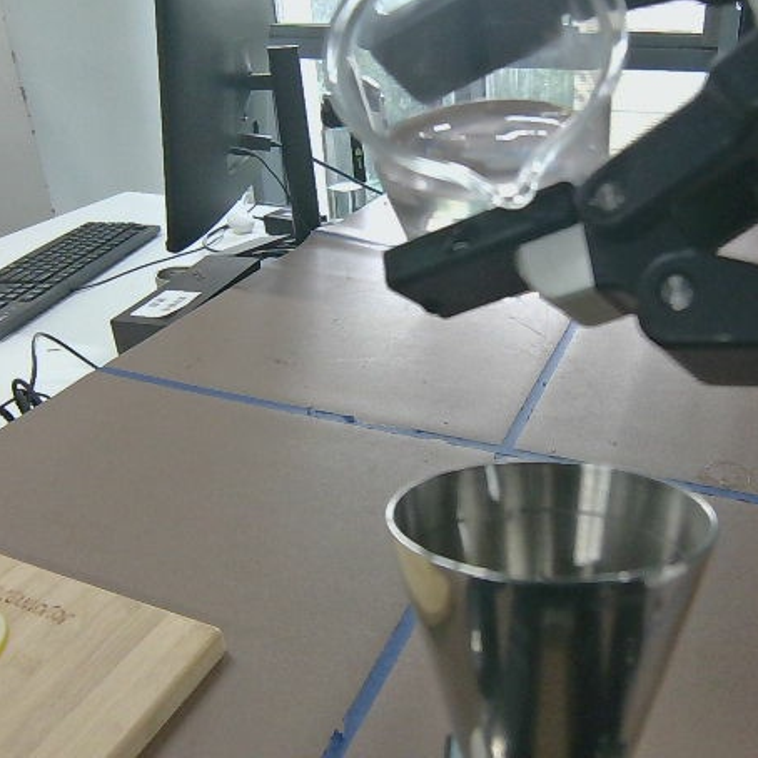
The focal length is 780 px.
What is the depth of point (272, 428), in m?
0.639
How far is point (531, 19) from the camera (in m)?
0.141
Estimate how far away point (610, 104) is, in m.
0.138
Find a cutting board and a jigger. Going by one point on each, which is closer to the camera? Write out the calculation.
Cutting board: at (97, 665), depth ≈ 40.2 cm
Jigger: at (553, 648), depth ≈ 18.5 cm
Depths: 18.5 < 40.2
Closer to the camera: jigger
